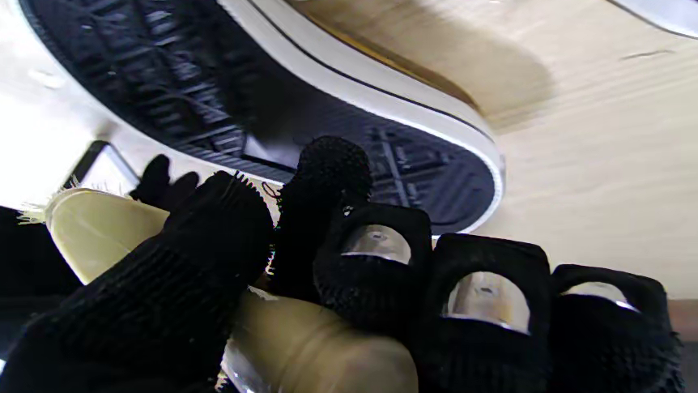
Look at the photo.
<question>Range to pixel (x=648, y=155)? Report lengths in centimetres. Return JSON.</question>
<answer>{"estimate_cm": 22.7}</answer>
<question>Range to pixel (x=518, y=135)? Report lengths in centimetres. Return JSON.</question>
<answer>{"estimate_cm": 24.5}</answer>
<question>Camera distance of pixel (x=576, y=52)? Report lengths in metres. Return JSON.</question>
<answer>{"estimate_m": 0.186}</answer>
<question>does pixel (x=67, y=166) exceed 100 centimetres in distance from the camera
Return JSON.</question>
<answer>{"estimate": false}</answer>
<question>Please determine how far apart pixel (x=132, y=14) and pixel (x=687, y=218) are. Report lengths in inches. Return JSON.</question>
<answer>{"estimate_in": 12.4}</answer>
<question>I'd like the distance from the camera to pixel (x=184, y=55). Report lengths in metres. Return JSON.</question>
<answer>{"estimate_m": 0.182}</answer>
